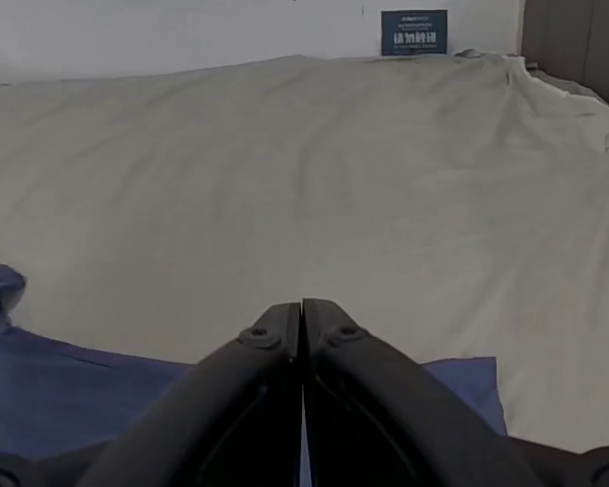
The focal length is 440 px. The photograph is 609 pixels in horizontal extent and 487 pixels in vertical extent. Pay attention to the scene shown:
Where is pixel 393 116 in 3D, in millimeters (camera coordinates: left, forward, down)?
(-149, 698, -206)

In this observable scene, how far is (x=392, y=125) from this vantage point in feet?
2.202

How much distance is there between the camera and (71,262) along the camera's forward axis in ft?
1.512

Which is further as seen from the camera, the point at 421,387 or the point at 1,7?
the point at 1,7

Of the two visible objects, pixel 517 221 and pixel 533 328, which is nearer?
pixel 533 328

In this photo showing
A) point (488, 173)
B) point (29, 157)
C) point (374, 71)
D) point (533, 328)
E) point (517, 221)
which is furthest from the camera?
point (374, 71)

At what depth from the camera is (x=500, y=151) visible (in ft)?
1.896

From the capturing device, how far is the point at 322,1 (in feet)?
3.196

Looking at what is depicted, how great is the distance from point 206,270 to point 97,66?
93.8 cm

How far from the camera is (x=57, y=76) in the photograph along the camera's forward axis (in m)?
1.100

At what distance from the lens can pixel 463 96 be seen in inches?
29.25

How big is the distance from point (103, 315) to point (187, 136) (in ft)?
1.245

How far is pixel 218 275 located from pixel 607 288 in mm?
382

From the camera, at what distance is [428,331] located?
0.374m

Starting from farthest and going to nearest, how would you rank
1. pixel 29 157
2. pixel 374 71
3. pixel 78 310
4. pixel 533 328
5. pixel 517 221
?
pixel 374 71
pixel 29 157
pixel 517 221
pixel 78 310
pixel 533 328

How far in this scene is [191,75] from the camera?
979 mm

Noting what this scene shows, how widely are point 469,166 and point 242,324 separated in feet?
1.172

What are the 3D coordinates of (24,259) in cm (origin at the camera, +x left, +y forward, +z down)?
(32.6, 46.2, 3.8)

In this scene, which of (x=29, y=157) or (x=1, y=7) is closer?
(x=29, y=157)

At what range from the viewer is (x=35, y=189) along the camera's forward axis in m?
0.573

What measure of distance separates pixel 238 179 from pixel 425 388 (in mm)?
529

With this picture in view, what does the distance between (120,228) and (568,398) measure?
1.608 ft

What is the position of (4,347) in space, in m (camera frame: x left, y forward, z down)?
(0.278, 0.360, 0.117)
